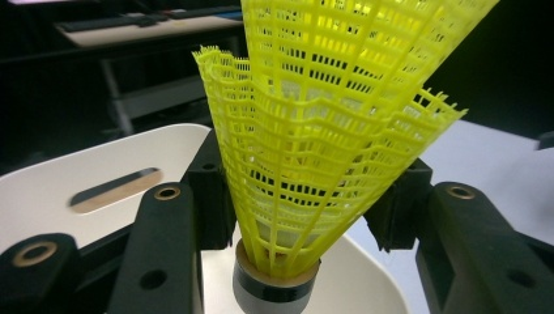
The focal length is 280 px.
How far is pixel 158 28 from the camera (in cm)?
118.6

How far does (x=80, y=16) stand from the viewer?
4.071 ft

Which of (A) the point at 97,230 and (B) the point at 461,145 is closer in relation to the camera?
(A) the point at 97,230

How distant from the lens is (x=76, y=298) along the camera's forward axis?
0.203 ft

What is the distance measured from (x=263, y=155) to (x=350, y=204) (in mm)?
27

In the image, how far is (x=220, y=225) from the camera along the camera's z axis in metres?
0.09

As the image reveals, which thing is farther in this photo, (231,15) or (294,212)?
(231,15)

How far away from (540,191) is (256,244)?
1.691 feet

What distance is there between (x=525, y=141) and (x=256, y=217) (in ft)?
2.16

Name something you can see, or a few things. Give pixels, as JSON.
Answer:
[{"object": "yellow shuttlecock", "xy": [327, 131]}]

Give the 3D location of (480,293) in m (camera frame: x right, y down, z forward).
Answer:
(0.038, 0.026, 0.053)

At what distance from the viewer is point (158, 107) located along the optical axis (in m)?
1.69

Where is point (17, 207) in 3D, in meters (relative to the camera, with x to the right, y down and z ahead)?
(-0.206, 0.040, 0.223)

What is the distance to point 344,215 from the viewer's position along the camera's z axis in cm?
7.6

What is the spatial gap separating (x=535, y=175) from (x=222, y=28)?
113.6 cm

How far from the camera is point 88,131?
1.43m

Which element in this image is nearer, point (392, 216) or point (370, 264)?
point (392, 216)

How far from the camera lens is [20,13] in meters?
1.11
